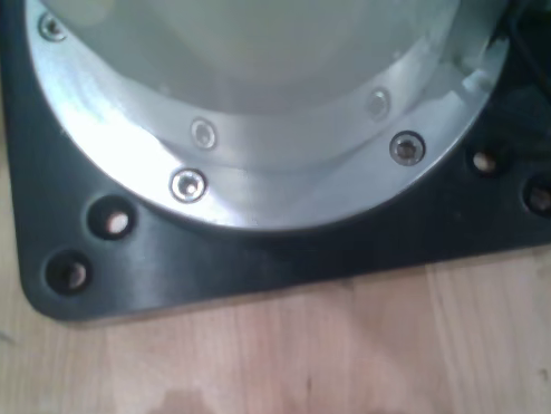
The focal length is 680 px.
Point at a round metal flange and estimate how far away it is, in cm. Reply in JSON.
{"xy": [279, 175], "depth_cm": 16.3}
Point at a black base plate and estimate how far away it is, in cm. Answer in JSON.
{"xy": [463, 212], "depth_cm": 17.3}
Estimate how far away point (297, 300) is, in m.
0.175
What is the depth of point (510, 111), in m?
0.176
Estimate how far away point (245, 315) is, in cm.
17.5
